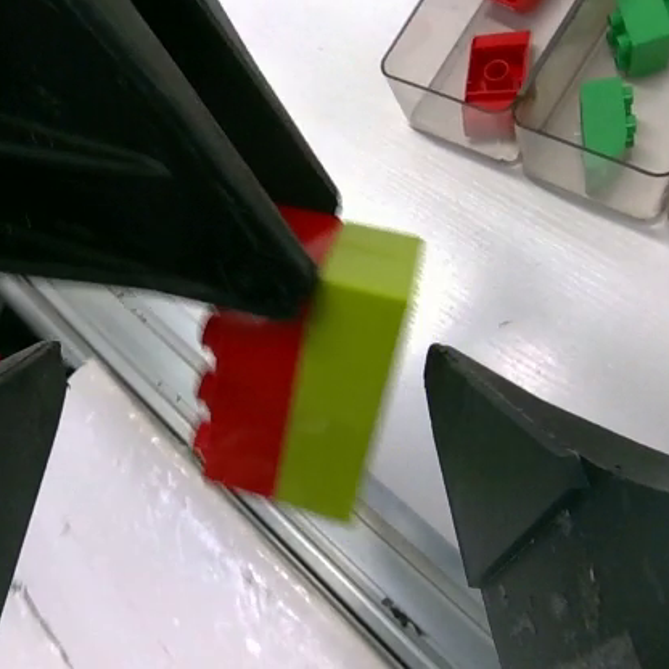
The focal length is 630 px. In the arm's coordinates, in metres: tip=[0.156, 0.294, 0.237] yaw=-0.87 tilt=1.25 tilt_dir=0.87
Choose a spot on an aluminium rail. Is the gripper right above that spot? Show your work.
Aluminium rail: at (414, 573)
Spot straight below the gripper: (242, 359)
Error right in the picture ≈ -0.023 m, after correcting for the viewing angle (in raw pixels, the point is right of the landing spot)
Error up in the picture ≈ -0.067 m
Picture right, in the arm's axes = (cos(yaw), sin(yaw)) = (cos(-0.87), sin(-0.87)) = (0.645, -0.764)
Picture up, in the arm's axes = (-sin(yaw), cos(yaw)) = (0.764, 0.645)
Move = error right × picture right + error up × picture up = -0.023 × (0.645, -0.764) + (-0.067) × (0.764, 0.645) = (-0.066, -0.026) m
Goal = tip + move = (0.156, 0.294) + (-0.066, -0.026) = (0.090, 0.268) m
Distance to move = √((-0.066)² + (-0.026)²) = 0.071 m
Lined up (within 0.02 m)? 0.071 ≥ 0.02, so no
